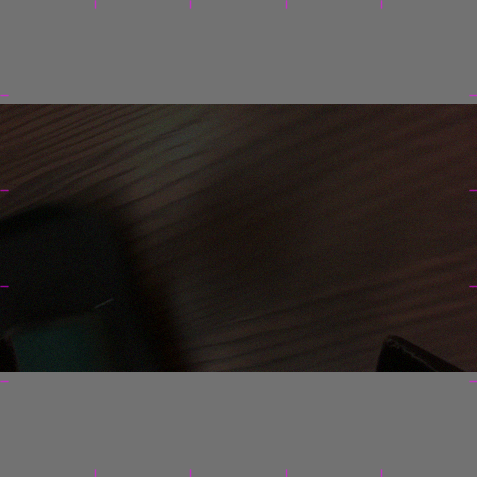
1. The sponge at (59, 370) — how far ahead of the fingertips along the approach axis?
Approx. 9.7cm.
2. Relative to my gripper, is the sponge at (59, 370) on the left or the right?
Left.
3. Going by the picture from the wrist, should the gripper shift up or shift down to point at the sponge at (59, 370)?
Down.
